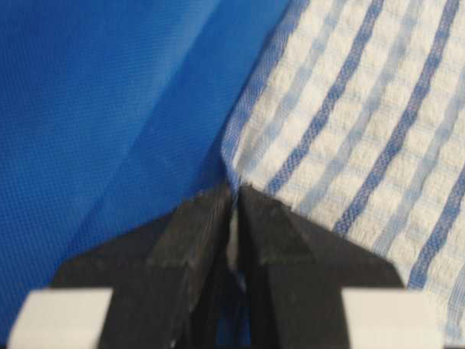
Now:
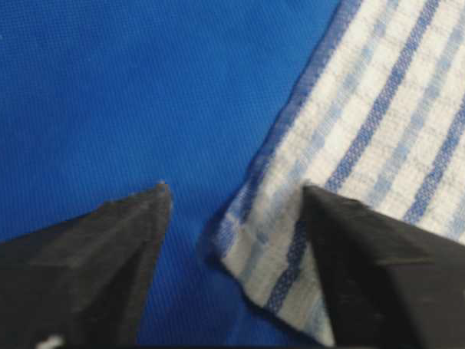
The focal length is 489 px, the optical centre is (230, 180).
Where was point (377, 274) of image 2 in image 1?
on the gripper
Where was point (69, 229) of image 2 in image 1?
on the gripper
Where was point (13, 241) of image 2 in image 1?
on the gripper
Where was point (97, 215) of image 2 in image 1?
on the gripper
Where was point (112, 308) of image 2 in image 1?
on the gripper
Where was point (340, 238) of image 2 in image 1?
on the gripper
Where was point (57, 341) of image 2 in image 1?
on the gripper
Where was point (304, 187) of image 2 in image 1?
moved
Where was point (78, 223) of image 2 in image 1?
on the gripper
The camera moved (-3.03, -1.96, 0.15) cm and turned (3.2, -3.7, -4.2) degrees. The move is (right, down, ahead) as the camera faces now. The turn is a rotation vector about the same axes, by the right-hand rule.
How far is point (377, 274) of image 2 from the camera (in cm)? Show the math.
Same point in image 1: it moves with the camera, so can't triangulate
Depth by eye ~ 9.6 cm
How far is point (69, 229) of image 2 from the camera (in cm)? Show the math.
Same point in image 1: it moves with the camera, so can't triangulate
Depth by eye ~ 11.4 cm
